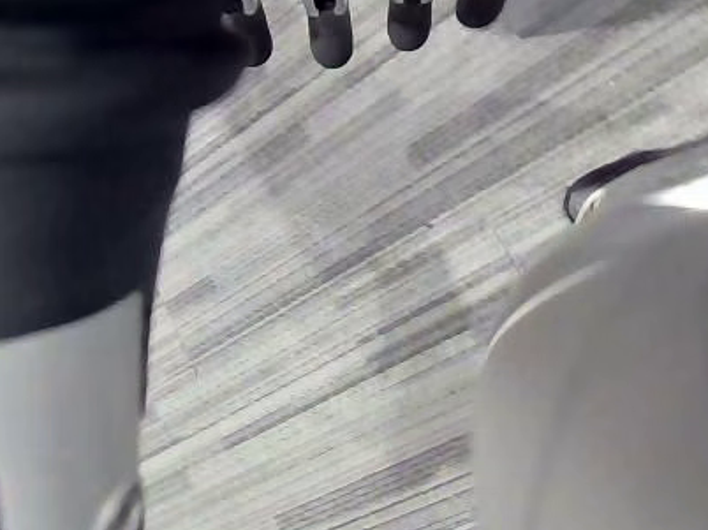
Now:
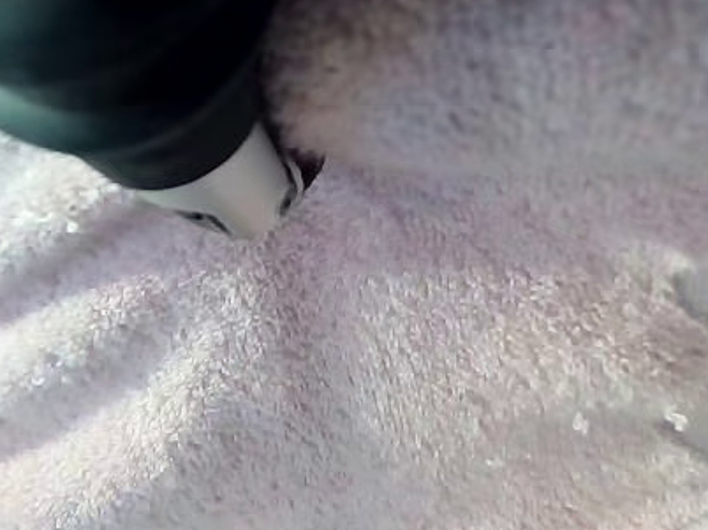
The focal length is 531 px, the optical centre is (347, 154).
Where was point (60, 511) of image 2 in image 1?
out of view
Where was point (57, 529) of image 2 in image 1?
out of view
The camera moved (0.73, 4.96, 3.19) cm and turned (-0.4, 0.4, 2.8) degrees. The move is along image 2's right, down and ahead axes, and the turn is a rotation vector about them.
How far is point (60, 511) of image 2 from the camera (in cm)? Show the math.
Same point in image 1: out of view, so can't triangulate
Depth by eye: about 11.8 cm
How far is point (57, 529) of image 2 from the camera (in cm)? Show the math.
Same point in image 1: out of view, so can't triangulate
Depth by eye: about 11.7 cm
